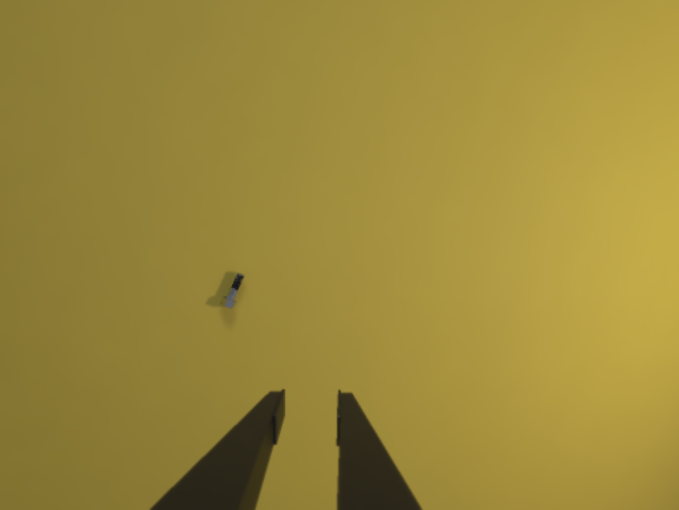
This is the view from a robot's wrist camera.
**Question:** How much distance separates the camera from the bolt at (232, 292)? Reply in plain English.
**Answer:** I'd estimate 24 cm.

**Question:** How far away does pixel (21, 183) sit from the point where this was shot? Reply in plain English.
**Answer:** Roughly 19 cm.

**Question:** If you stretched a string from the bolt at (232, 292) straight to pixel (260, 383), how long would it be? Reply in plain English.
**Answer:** Best guess: 7 cm.

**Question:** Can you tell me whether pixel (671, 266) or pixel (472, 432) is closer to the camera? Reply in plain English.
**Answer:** Pixel (472, 432), by the look of it.

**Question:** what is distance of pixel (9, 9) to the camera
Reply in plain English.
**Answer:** Roughly 18 cm from the viewpoint.

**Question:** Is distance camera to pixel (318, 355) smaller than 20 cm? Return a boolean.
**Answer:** False

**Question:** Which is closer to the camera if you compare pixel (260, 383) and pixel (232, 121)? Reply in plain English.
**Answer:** Pixel (232, 121) is closer.

